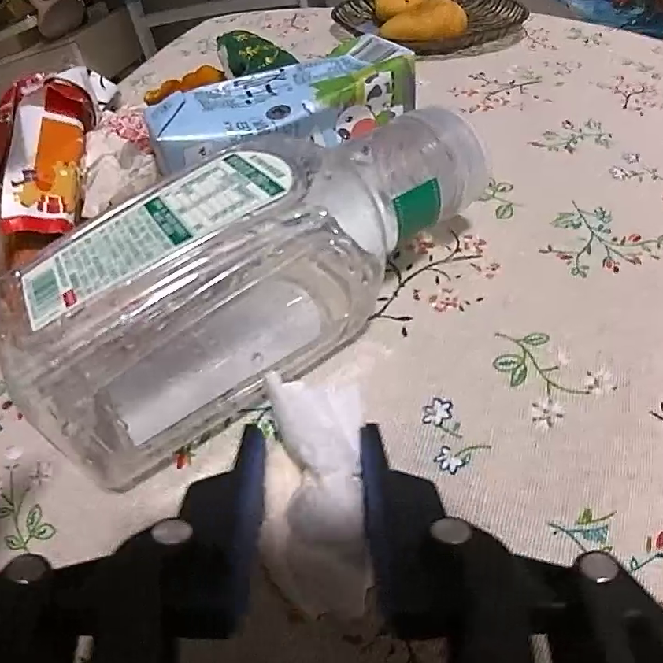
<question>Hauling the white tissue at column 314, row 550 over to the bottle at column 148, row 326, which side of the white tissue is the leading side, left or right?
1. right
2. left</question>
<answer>2</answer>
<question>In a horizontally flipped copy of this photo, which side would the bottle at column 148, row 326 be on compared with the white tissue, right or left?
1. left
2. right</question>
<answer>2</answer>
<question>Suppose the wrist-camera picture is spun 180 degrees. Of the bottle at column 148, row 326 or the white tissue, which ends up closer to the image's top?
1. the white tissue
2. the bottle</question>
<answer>1</answer>
